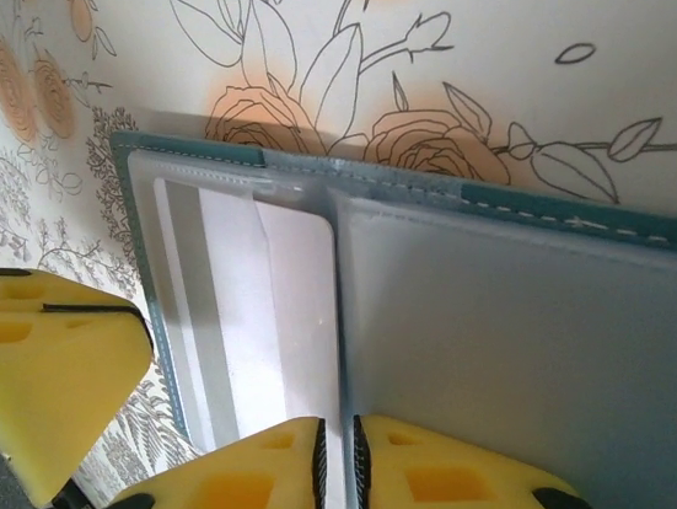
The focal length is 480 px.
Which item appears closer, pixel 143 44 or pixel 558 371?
pixel 558 371

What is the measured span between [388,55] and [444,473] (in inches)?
2.49

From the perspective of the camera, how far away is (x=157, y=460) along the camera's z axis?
22.5 cm

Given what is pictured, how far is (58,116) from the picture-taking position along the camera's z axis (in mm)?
164

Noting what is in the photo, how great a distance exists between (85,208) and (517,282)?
0.541ft

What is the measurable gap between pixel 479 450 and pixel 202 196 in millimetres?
73

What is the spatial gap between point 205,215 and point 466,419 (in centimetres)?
6.7

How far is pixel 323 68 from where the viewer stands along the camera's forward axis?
82mm

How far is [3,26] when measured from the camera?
0.556ft

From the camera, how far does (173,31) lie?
0.347 feet

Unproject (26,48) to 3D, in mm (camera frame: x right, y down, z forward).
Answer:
(-108, -71, 163)

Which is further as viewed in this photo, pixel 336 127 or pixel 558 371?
pixel 336 127

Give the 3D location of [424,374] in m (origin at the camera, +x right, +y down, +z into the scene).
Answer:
(0.014, 0.019, 0.077)

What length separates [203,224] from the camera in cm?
10.6

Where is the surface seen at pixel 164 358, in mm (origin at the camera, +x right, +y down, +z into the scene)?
(-54, 32, 147)

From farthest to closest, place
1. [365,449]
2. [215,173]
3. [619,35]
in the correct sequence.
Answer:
[215,173], [365,449], [619,35]

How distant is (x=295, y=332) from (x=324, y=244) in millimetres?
23

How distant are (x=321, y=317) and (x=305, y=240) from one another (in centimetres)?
1.5

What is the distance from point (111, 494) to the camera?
33.1cm

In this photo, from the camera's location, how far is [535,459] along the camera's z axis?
0.068 meters

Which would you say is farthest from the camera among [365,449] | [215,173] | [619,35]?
[215,173]

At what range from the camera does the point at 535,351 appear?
0.064m

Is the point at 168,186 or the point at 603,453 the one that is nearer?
the point at 603,453
